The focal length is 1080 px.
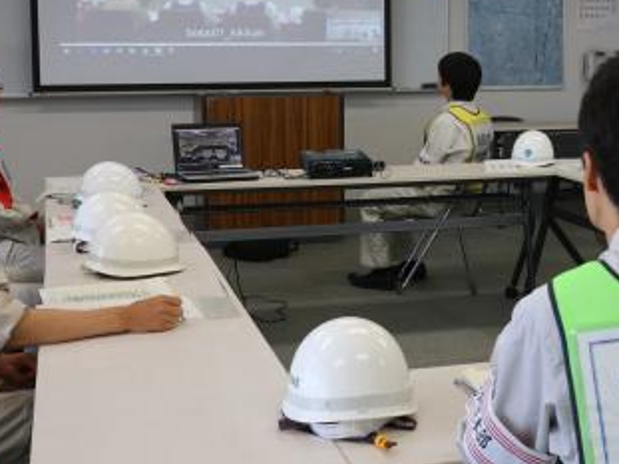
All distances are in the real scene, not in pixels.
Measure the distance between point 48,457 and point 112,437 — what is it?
0.38ft

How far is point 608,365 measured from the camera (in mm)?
1333

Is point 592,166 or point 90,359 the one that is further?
point 90,359

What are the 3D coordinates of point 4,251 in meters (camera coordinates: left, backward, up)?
(1.07, -4.07, -0.06)

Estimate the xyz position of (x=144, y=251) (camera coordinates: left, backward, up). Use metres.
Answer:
(0.46, -3.14, -0.05)

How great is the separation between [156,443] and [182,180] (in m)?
3.28

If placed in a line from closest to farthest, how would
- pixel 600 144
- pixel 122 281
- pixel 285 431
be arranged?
1. pixel 600 144
2. pixel 285 431
3. pixel 122 281

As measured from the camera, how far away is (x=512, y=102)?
822cm

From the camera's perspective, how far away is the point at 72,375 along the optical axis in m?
2.27

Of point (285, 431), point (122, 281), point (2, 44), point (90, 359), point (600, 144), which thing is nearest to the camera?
point (600, 144)

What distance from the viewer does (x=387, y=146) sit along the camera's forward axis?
8.07 meters

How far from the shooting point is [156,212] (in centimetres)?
418

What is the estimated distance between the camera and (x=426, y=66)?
8.00 meters

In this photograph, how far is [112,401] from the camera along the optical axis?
2.10m

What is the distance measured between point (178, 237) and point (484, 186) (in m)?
2.45

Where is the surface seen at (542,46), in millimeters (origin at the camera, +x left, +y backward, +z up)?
(-1797, -8190, 1432)

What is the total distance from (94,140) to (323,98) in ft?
5.26

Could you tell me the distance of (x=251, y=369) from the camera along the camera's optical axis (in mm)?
2270

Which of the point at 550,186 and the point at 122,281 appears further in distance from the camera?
the point at 550,186

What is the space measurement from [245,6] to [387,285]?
257 centimetres

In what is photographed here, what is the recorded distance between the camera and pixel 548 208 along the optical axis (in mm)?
5522

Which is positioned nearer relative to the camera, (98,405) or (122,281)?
(98,405)

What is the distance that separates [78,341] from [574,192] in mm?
4552
